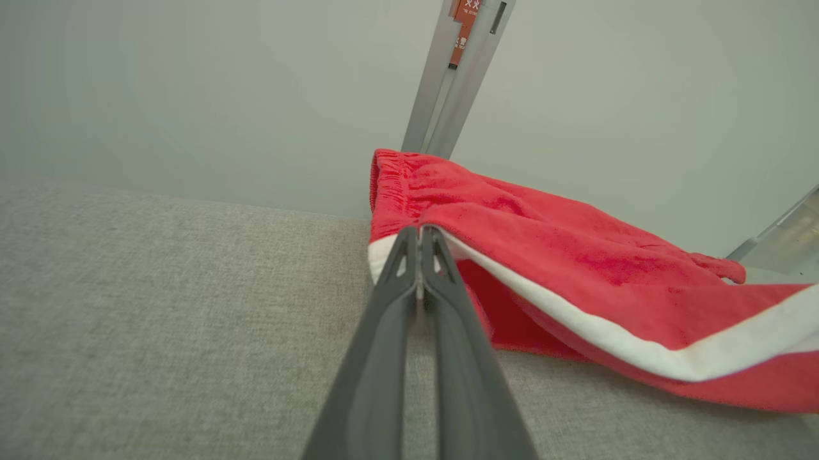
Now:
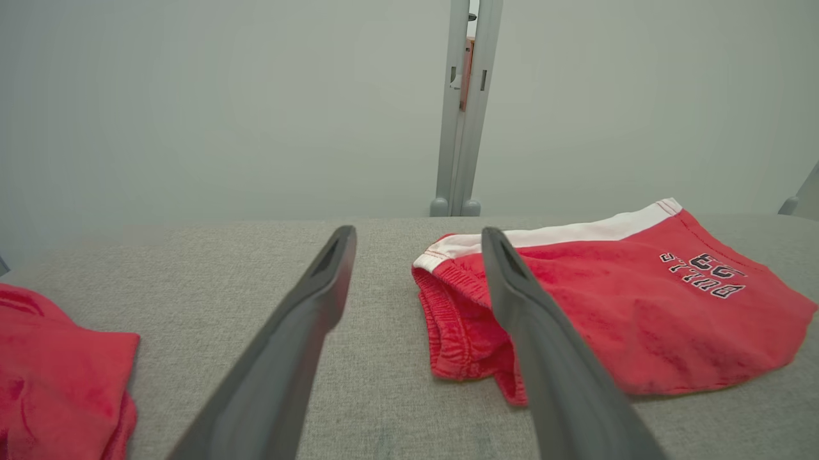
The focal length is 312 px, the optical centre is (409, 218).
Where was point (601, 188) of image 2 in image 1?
[594, 206]
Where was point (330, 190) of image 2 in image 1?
[248, 136]
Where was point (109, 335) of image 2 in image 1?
out of view
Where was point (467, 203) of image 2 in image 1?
hidden
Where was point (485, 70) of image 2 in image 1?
[510, 11]
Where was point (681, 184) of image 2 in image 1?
[673, 218]
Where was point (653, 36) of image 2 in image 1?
[723, 34]
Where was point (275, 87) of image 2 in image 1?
out of view
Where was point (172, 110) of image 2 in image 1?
out of view
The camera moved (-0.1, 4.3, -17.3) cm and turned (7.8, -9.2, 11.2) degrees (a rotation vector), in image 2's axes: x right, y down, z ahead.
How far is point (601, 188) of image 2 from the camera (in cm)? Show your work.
Same point in image 1: (594, 206)
Lens distortion: small
Corrected for the turn = (594, 206) rotated by (-7.8, 9.2, -11.2) degrees = (666, 204)
Shift in x = 666 - 601 = 65 px
Pixels from centre = 666 - 409 = 257 px
Depth = (focal length * move right - pixels from centre * move ahead) / shift = (312 * (-0.1) - 257 * (-17.3)) / 65 = (-31.2 - (-4446.1)) / 65 = 4414.9 / 65 = 67.9 cm
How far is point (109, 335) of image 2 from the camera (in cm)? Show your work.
Same point in image 1: out of view, so can't triangulate
Depth by eye ~ 19.2 cm
